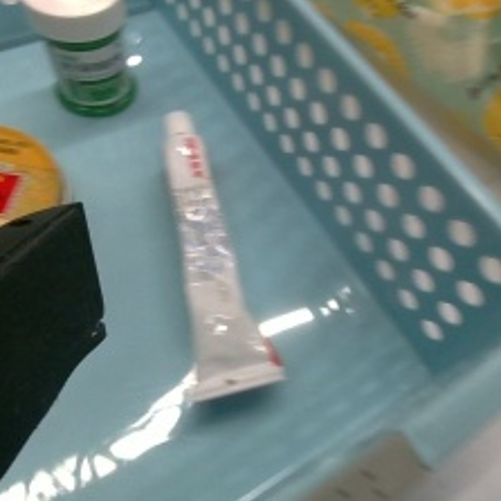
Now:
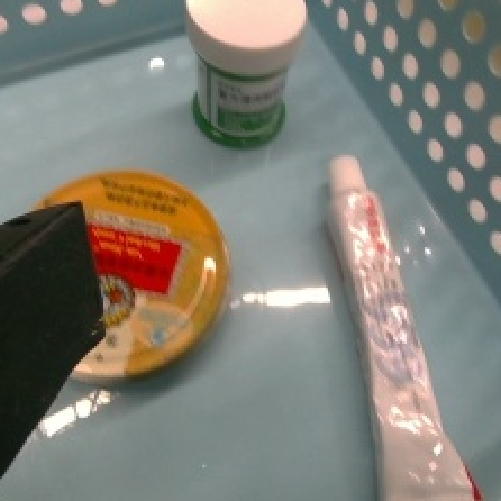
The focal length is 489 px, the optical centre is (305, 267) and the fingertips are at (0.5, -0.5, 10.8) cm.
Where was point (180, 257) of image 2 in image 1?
[19, 185]
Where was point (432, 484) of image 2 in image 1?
[234, 352]
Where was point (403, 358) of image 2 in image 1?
[211, 256]
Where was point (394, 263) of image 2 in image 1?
[210, 185]
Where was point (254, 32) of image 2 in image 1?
[76, 6]
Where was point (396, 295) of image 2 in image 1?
[209, 208]
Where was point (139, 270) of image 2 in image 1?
out of view
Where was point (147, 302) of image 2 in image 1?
out of view
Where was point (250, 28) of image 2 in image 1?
[72, 3]
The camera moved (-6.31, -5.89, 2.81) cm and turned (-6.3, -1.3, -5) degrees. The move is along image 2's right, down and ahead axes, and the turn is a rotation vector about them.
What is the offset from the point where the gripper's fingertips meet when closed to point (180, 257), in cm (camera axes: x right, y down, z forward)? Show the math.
Match in image 1: (19, 185)
Lens distortion: small
Without the rotation = (19, 185) rotated by (6.3, 1.3, 5) degrees = (37, 105)
Disparity in y = 105 - 257 = -152 px
Pixels from centre = 105 - 267 = -162 px
Depth = (focal length × move down - pixels from centre × move ahead) / disparity = (489 × (-5.89) - (-162) × 2.81) / (-152) = (-2880.21 - (-455.22)) / (-152) = -2424.99 / (-152) = 16.0 cm
Right of the camera = (x - centre x) × depth / focal length = (180 - 305) × 16.0 / 489 = -4.1 cm
Down from the camera = (y - centre y) × depth / focal length = (257 - 267) × 16.0 / 489 = -0.3 cm
From the fingertips = (right, down, depth) - fingertips = (-4.1, -0.3, 16.0) - (0.5, -0.5, 10.8) = (-4.6, 0.2, 5.2) cm
Between the fingers? no
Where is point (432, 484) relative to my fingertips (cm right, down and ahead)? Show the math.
Match in image 1: (234, 352)
Lens distortion: small
Without the rotation = (234, 352) rotated by (6.3, 1.3, 5) degrees = (241, 291)
Disparity in y = 291 - 484 = -193 px
Pixels from centre = 291 - 267 = 24 px
Depth = (focal length × move down - pixels from centre × move ahead) / disparity = (489 × (-5.89) - 24 × 2.81) / (-193) = (-2880.21 - 67.44) / (-193) = -2947.65 / (-193) = 15.3 cm
Right of the camera = (x - centre x) × depth / focal length = (432 - 305) × 15.3 / 489 = 4.0 cm
Down from the camera = (y - centre y) × depth / focal length = (484 - 267) × 15.3 / 489 = 6.8 cm
From the fingertips = (right, down, depth) - fingertips = (4.0, 6.8, 15.3) - (0.5, -0.5, 10.8) = (3.5, 7.3, 4.5) cm
Between the fingers? no
